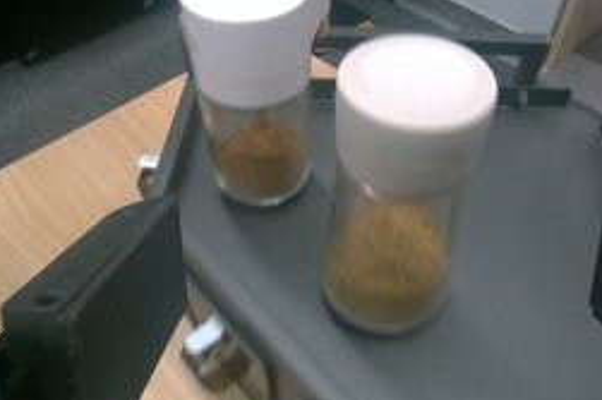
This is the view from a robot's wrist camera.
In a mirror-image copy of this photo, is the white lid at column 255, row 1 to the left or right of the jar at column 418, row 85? right
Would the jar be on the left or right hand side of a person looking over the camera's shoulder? right
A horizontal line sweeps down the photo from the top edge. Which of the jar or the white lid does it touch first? the white lid
